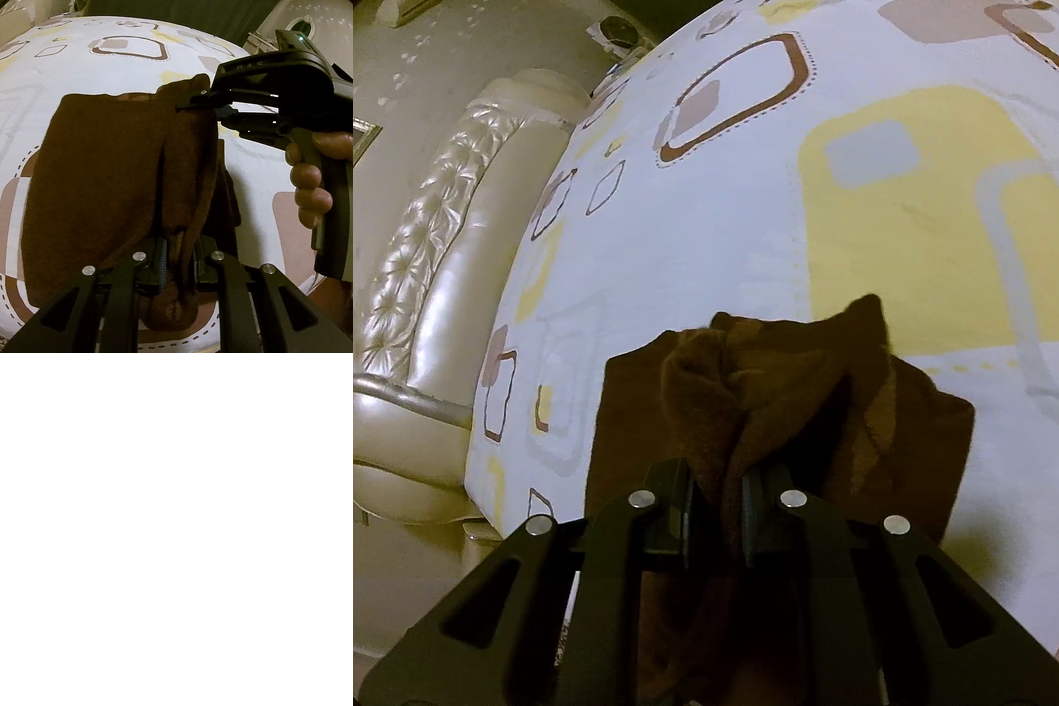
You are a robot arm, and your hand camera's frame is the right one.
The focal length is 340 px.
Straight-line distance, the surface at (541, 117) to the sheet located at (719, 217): 1455 mm.
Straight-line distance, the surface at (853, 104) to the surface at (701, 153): 186 mm.
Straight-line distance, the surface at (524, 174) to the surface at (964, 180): 1412 mm.
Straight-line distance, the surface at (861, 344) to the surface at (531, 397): 533 mm.
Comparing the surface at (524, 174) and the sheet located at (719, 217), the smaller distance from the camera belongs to the sheet located at (719, 217).
